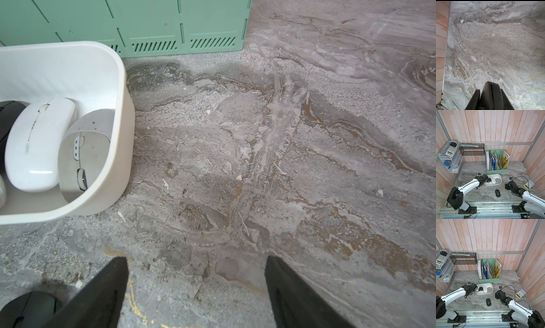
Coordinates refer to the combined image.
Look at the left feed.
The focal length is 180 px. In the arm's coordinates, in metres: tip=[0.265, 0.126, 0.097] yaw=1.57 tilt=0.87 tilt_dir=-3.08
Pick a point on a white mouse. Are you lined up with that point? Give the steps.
White mouse: at (37, 141)
Spot straight below the gripper: (210, 257)
Offset right in the image ≈ -0.179 m
Offset up in the image ≈ 0.101 m
Image right, in the arm's axes = (cos(yaw), sin(yaw)) = (cos(1.57), sin(1.57)) = (0.001, 1.000)
Image up, in the arm's axes = (-sin(yaw), cos(yaw)) = (-1.000, 0.001)
Move = offset right * image right + offset up * image up = -0.179 * (0.001, 1.000) + 0.101 * (-1.000, 0.001) = (-0.101, -0.179) m
New position = tip + move = (0.265, 0.126) + (-0.101, -0.179) = (0.164, -0.053) m
Distance to move = sqrt((-0.101)^2 + (-0.179)^2) = 0.206 m
Lined up (within 0.02 m)? 0.206 >= 0.02, so no
